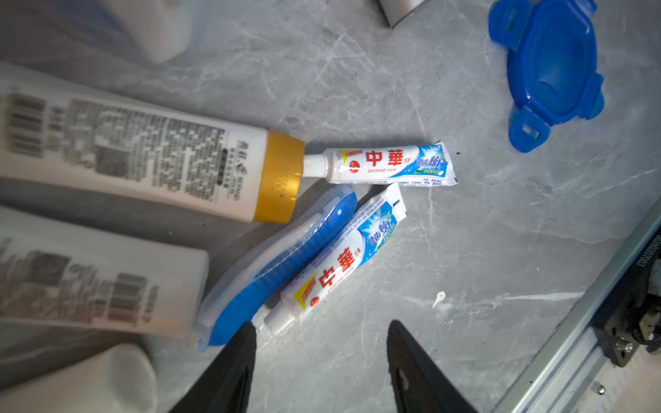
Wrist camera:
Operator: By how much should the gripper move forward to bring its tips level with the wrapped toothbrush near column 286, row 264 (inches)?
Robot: ~1.3in
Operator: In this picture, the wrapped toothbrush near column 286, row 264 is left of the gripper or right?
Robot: left
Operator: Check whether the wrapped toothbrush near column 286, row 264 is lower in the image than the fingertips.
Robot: no
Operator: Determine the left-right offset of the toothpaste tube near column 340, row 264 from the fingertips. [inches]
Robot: right: 0.4in
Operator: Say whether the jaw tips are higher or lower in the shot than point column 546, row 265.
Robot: lower
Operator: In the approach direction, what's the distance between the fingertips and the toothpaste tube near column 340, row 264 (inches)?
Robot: ~1.5in
